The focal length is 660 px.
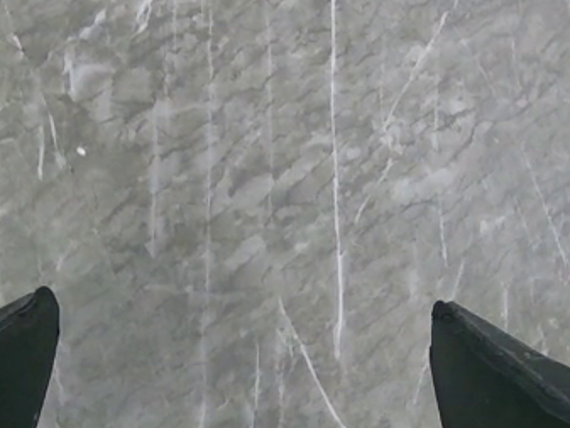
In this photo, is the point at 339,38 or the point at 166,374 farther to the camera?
the point at 339,38

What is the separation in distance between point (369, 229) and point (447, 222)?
59mm

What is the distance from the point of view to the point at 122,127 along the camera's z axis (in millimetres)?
318

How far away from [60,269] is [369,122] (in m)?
0.192

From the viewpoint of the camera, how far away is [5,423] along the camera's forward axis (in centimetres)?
11.8

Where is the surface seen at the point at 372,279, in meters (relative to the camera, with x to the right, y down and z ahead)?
(0.050, 0.038, 0.380)

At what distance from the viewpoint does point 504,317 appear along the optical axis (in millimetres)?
426

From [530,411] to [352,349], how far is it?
11.08 inches

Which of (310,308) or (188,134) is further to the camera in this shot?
(310,308)

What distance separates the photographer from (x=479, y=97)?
43.0 cm

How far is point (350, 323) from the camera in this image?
0.371 meters

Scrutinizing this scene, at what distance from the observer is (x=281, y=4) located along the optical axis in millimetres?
365

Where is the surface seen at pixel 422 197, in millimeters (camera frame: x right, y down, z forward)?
(82, -10, 402)

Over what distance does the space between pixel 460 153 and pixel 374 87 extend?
74 mm

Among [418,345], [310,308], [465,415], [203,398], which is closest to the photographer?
[465,415]

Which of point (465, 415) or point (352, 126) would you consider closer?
point (465, 415)

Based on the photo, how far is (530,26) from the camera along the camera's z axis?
0.457m

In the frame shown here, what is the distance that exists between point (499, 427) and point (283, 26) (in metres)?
0.295

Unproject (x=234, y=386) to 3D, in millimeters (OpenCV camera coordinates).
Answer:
(-26, 88, 335)

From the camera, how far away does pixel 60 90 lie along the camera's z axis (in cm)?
30.5

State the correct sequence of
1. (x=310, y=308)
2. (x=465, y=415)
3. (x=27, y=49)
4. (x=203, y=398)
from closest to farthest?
(x=465, y=415) < (x=27, y=49) < (x=203, y=398) < (x=310, y=308)

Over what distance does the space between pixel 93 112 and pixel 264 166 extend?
0.092 meters

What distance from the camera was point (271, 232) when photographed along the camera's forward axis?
35.1cm
